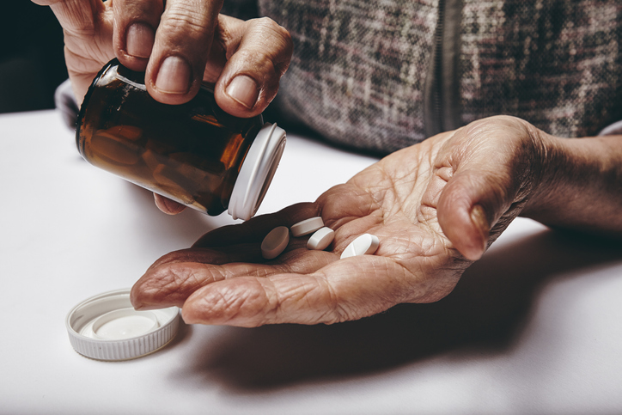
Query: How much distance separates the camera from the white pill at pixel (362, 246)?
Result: It's about 23.7 cm away.
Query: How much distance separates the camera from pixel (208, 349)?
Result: It's about 23.4 cm away.
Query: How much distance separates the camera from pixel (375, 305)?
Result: It's about 22.1 cm away.
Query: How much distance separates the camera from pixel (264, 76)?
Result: It's about 24.8 cm away.
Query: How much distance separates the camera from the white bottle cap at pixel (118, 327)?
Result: It's about 24.5 cm away.
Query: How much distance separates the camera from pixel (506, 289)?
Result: It's about 27.3 cm away.
